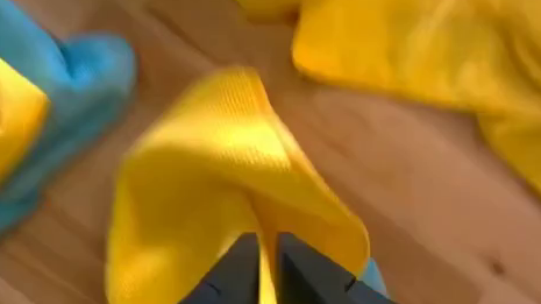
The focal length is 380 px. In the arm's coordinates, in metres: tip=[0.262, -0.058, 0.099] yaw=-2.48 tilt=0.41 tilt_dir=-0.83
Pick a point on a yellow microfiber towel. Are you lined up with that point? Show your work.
Yellow microfiber towel: pixel (218, 171)
Where the gripper would land: (262, 228)
Offset right in the picture ≈ -0.021 m
Offset up in the picture ≈ 0.027 m
Picture right, in the arm's axes = (cos(yaw), sin(yaw)) = (cos(-2.48), sin(-2.48)) = (-0.789, -0.614)
Picture up, in the arm's axes = (-sin(yaw), cos(yaw)) = (0.614, -0.789)
Move = offset right · picture right + offset up · picture up = -0.021 · (-0.789, -0.614) + 0.027 · (0.614, -0.789) = (0.033, -0.008) m
New position = tip + move = (0.262, -0.058) + (0.033, -0.008) = (0.295, -0.066) m
Length of the move = √(0.033² + (-0.008)²) = 0.034 m
Lined up (within 0.02 m)? 0.034 ≥ 0.02, so no
